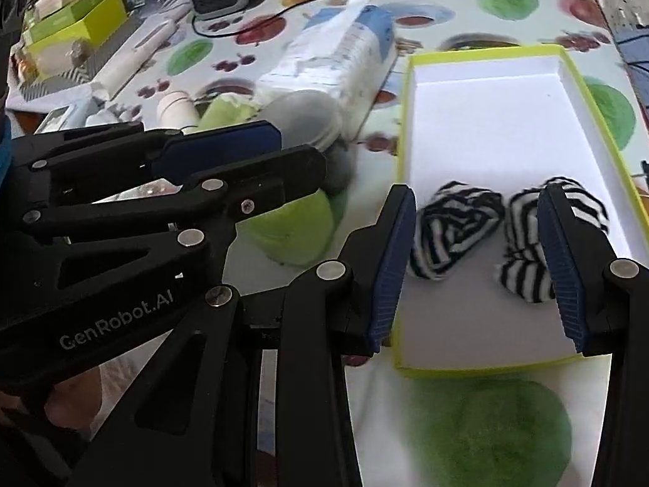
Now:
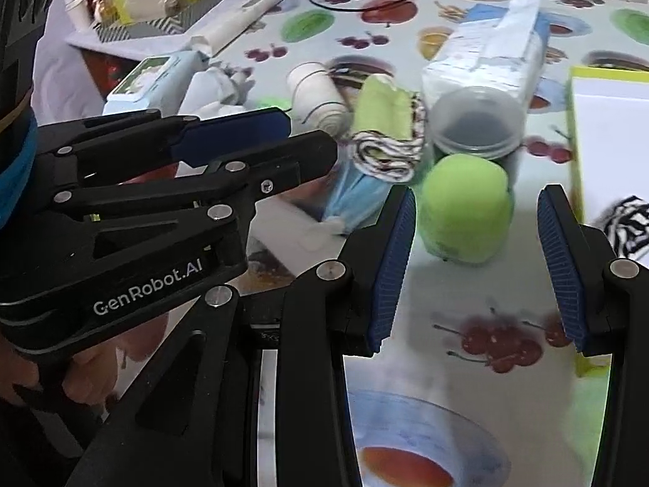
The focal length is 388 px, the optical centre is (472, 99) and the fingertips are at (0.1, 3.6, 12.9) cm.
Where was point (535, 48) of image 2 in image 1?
[365, 43]
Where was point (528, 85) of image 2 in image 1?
[357, 81]
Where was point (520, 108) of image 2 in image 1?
[343, 106]
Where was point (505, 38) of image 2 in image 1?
[324, 38]
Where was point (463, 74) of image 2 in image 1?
[289, 81]
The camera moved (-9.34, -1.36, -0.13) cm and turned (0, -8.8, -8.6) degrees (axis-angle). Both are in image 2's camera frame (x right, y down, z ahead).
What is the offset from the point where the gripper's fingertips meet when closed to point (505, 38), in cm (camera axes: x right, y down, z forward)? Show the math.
Match in image 1: (324, 38)
Lens distortion: too large to triangulate
Depth: about 31.8 cm
Right of the camera = (x - centre x) * depth / focal length = (505 - 472) * 31.8 / 388 = 2.7 cm
Down from the camera = (y - centre y) * depth / focal length = (38 - 99) * 31.8 / 388 = -5.0 cm
From the fingertips = (right, down, depth) - fingertips = (2.7, -5.0, 31.8) - (0.1, 3.6, 12.9) = (2.6, -8.6, 18.9) cm
Would the fingertips close on that exact spot? no
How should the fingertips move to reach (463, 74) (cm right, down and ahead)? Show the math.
Match in image 1: (289, 81)
Lens distortion: too large to triangulate
Depth: about 31.5 cm
Right of the camera = (x - centre x) * depth / focal length = (463 - 472) * 31.5 / 388 = -0.7 cm
Down from the camera = (y - centre y) * depth / focal length = (74 - 99) * 31.5 / 388 = -2.0 cm
From the fingertips = (right, down, depth) - fingertips = (-0.7, -2.0, 31.5) - (0.1, 3.6, 12.9) = (-0.8, -5.6, 18.6) cm
Would the fingertips close on that exact spot? no
